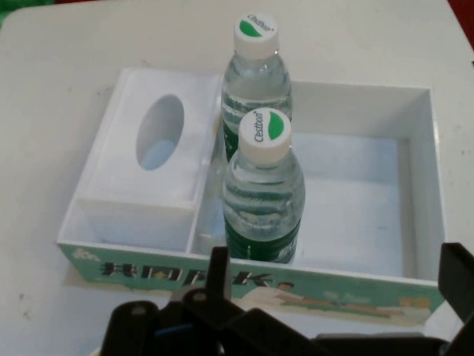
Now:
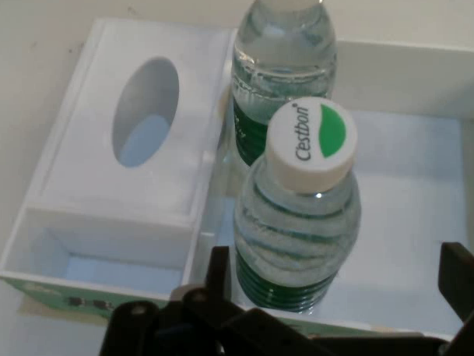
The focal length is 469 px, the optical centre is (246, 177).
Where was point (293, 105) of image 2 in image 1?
[254, 112]
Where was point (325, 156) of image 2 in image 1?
[271, 139]
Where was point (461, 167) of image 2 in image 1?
[397, 174]
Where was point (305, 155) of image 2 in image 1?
[260, 139]
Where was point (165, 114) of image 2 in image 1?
[172, 138]
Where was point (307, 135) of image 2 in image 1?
[261, 128]
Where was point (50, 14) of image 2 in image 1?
[81, 66]
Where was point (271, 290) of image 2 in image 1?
[249, 246]
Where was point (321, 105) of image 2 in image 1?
[270, 111]
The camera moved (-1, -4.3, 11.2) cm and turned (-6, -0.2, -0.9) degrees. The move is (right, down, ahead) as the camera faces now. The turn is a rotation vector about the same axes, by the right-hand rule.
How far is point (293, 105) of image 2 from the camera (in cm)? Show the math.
In image 1: (254, 112)
Lens distortion: small
Without the rotation = (254, 112) rotated by (6, 0.2, 0.9) degrees = (257, 61)
Shift in y = 61 - 105 = -44 px
Pixels from centre = 61 - 177 = -116 px
Depth = (focal length × move down - pixels from centre × move ahead) / shift = (469 × (-4.3) - (-116) × 11.2) / (-44) = (-2016.7 - (-1299.2)) / (-44) = -717.5 / (-44) = 16.3 cm
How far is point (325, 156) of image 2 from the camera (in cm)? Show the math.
In image 1: (271, 139)
Lens distortion: small
Without the rotation = (271, 139) rotated by (6, 0.2, 0.9) degrees = (274, 89)
Shift in y = 89 - 156 = -67 px
Pixels from centre = 89 - 177 = -88 px
Depth = (focal length × move down - pixels from centre × move ahead) / shift = (469 × (-4.3) - (-88) × 11.2) / (-67) = (-2016.7 - (-985.6)) / (-67) = -1031.1 / (-67) = 15.4 cm
